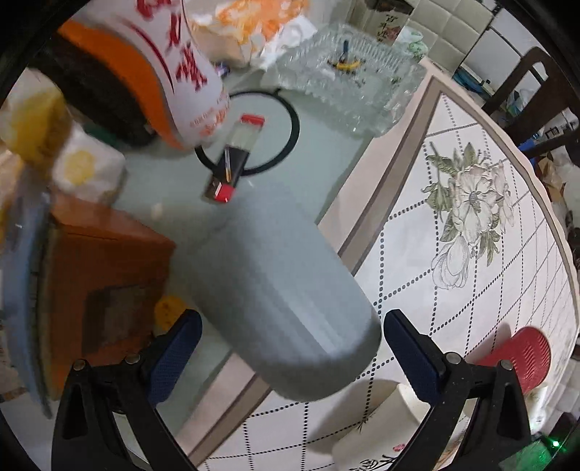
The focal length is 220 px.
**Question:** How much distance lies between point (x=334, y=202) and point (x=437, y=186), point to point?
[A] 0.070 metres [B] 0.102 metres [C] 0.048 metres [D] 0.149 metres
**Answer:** B

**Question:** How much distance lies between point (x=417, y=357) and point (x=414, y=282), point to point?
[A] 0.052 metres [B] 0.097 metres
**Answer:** B

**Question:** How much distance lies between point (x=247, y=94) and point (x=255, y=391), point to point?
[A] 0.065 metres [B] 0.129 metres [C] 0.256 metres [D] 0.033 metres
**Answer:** C

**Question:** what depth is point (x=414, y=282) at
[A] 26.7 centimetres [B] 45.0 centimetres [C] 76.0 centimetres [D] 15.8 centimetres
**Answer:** D

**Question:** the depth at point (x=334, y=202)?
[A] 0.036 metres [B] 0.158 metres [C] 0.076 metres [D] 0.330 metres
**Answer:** B

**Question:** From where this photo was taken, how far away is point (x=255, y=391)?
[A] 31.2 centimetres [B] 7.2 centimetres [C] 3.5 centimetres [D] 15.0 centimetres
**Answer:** D

